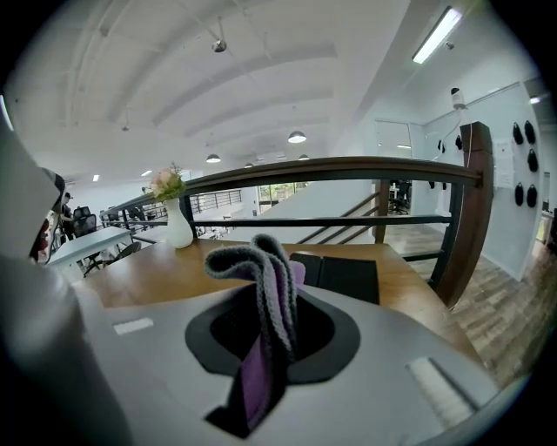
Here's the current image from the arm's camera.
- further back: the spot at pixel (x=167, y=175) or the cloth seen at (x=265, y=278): the spot at pixel (x=167, y=175)
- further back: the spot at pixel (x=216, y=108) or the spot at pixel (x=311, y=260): the spot at pixel (x=216, y=108)
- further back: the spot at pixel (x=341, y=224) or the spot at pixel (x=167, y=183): the spot at pixel (x=341, y=224)
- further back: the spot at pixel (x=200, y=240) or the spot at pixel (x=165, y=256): the spot at pixel (x=200, y=240)
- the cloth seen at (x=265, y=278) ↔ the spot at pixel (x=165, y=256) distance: 26.8 in
